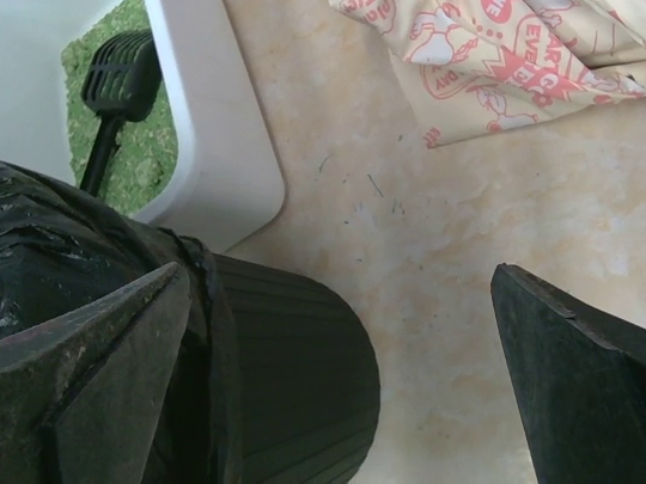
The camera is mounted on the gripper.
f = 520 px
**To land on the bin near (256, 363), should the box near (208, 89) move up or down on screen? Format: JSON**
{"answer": "down"}

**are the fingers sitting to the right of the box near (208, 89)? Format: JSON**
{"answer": true}

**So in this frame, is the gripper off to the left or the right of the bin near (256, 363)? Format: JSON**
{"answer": "right"}

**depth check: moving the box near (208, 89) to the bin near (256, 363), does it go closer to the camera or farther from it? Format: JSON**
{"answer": "closer"}

